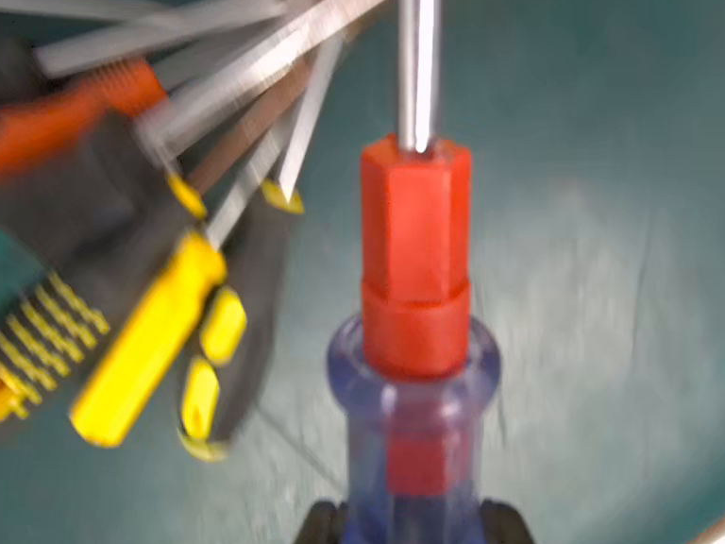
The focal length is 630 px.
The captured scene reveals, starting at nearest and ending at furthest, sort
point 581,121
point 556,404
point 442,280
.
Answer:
point 442,280 < point 581,121 < point 556,404

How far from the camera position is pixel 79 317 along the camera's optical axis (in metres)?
0.21

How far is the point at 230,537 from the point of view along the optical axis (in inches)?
9.80

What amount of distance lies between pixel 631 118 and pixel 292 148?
12.7 centimetres

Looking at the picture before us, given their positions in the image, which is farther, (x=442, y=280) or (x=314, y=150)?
(x=314, y=150)

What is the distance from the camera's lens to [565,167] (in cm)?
23.0

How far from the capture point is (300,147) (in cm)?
22.3

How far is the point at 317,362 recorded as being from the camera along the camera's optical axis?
239 millimetres

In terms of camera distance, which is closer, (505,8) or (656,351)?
(505,8)

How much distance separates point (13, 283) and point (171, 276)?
4.4 centimetres

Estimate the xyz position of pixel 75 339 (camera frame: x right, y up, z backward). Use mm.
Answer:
(-86, -18, -207)

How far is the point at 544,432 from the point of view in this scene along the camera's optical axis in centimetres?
24.9

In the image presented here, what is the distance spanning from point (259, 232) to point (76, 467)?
0.332 feet

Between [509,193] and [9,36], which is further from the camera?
[509,193]

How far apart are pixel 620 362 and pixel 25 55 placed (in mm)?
231

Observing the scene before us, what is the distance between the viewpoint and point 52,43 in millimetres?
211

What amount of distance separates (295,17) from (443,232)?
0.17 m

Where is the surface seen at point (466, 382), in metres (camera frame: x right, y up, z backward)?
(0.012, -0.011, -0.073)

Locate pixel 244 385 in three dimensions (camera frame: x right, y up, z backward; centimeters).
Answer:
(-3.7, -3.3, -21.7)

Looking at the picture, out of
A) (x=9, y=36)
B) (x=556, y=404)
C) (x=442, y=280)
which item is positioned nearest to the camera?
(x=442, y=280)

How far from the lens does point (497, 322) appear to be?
239 mm

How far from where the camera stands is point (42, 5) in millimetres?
209

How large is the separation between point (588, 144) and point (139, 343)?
170 mm
